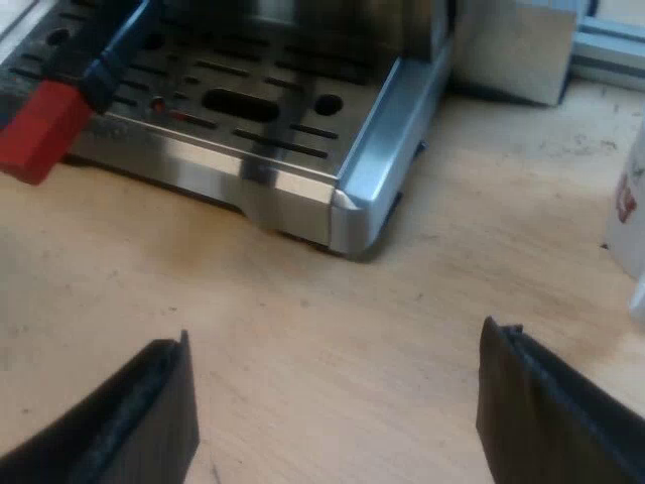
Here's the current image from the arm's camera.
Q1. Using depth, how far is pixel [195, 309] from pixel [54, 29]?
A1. I'd say 25.0 cm.

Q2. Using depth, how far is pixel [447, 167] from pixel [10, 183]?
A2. I'd say 33.0 cm.

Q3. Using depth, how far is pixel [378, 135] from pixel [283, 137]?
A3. I'd say 5.9 cm.

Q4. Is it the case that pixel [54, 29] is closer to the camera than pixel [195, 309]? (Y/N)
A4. N

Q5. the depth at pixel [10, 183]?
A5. 47.6 cm, roughly.

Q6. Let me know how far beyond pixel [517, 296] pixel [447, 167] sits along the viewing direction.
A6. Close to 5.7 cm.

